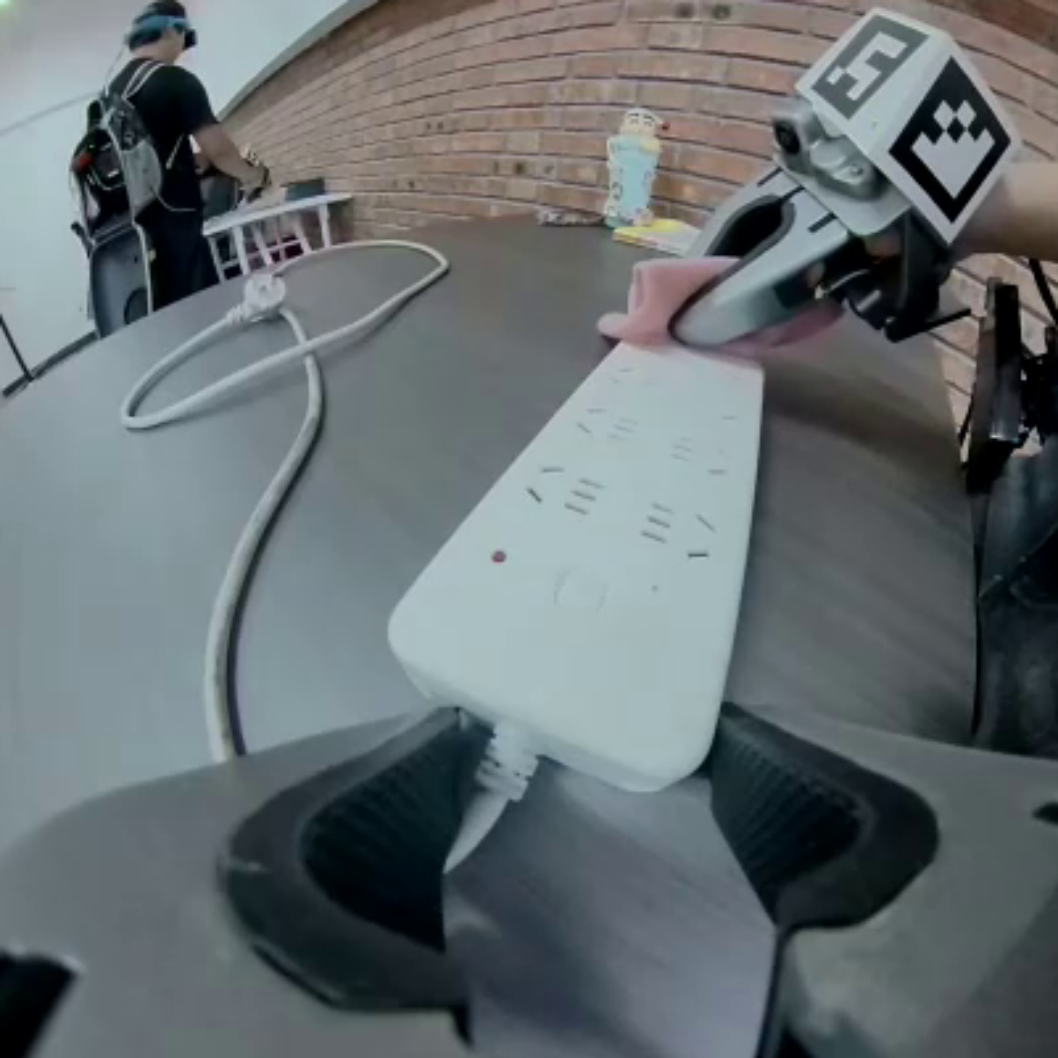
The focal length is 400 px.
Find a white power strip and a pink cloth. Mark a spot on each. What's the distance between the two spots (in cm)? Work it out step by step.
White power strip: pixel (576, 613), depth ≈ 9.9 cm
Pink cloth: pixel (658, 291), depth ≈ 18.5 cm
Difference across the image ≈ 14.5 cm
Depth difference = 18.5 - 9.9 = 8.6 cm
Distance = sqrt(difference across the image^2 + depth difference^2) = sqrt(14.5^2 + 8.6^2) = 16.9 cm
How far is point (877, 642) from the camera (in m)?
0.13
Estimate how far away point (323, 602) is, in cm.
12.4
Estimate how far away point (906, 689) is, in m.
0.12
